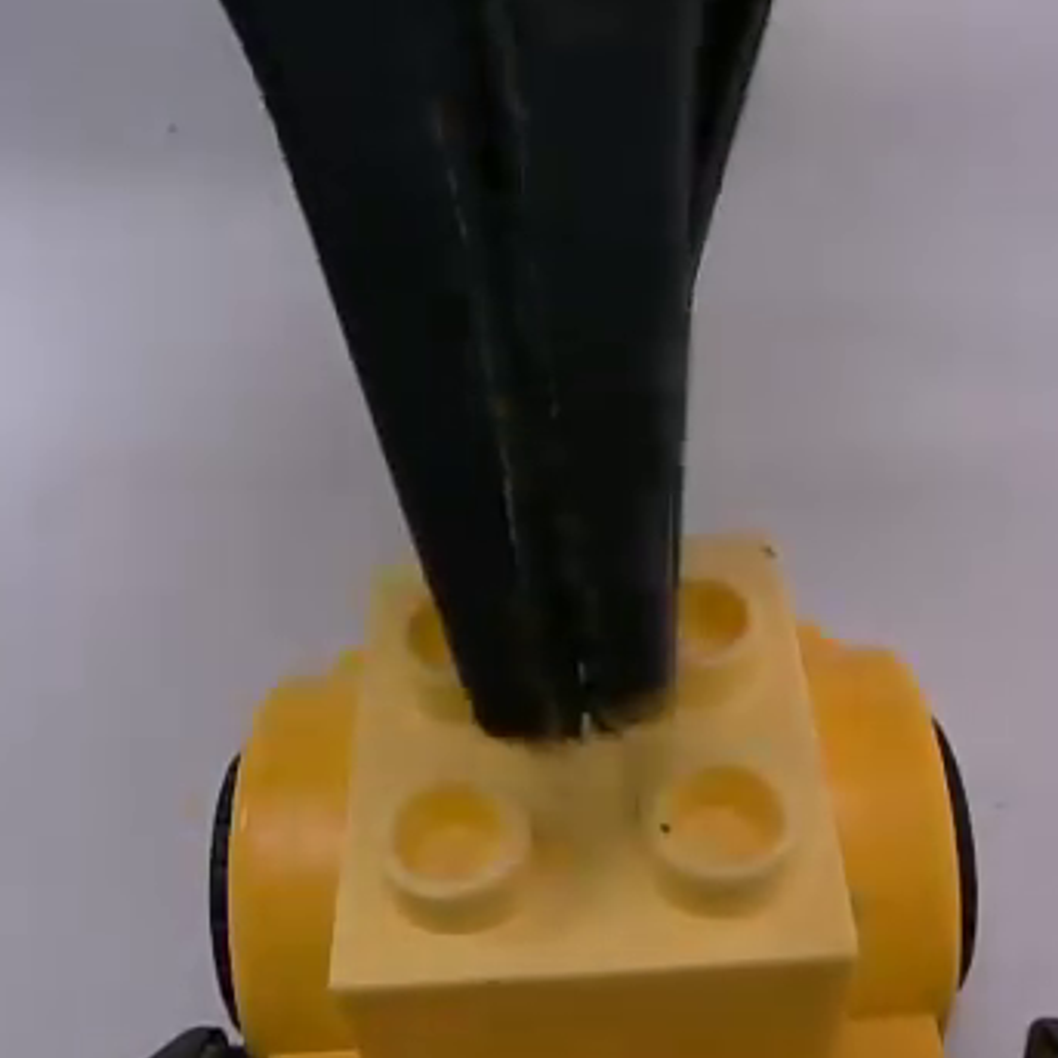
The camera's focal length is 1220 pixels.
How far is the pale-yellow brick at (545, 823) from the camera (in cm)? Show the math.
True span: about 3.2 cm
Opposite edges: (347, 835), (830, 808)
Apparent span = sqrt((830 - 347)^2 + (835 - 808)^2) = 484 px
Depth = focal length * true span / apparent span = 1220 * 3.2 / 484 = 8.1 cm
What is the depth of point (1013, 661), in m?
0.142
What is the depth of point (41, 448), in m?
0.167
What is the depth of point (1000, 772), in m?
0.132
